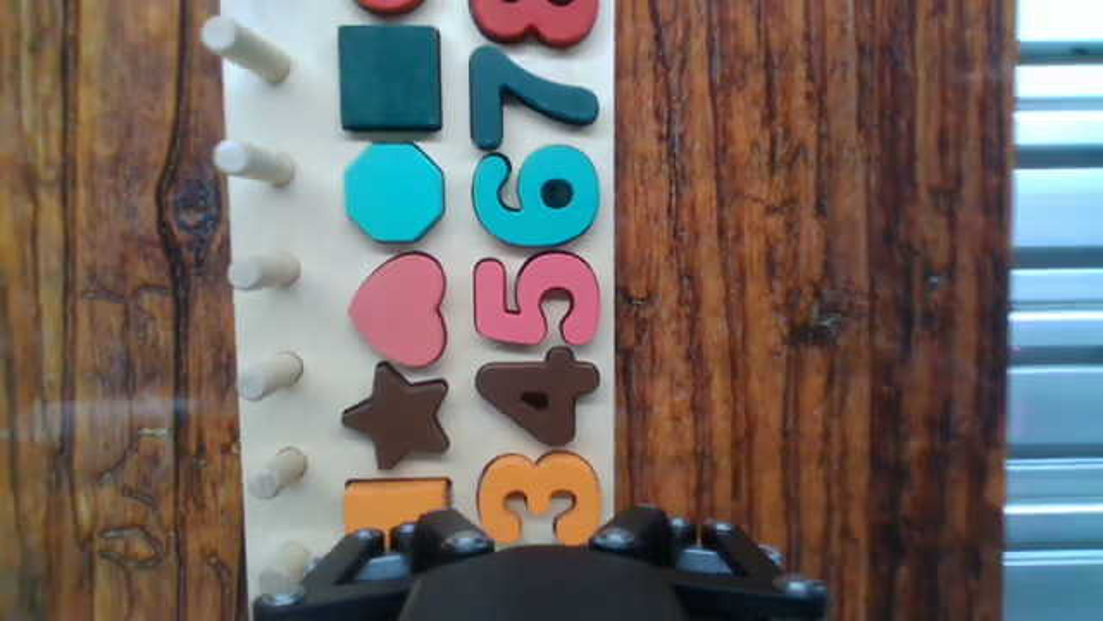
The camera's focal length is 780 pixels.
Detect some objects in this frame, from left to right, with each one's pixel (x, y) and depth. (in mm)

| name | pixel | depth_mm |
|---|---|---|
| wooden puzzle board | [299, 116] | 288 |
| orange rectangle block | [383, 506] | 297 |
| dark green square | [390, 78] | 281 |
| turquoise octagon | [393, 192] | 284 |
| pink heart | [395, 309] | 289 |
| brown star | [398, 416] | 294 |
| dark green number seven | [493, 76] | 281 |
| orange number three | [505, 476] | 296 |
| pink number five | [542, 275] | 287 |
| turquoise number six | [557, 187] | 288 |

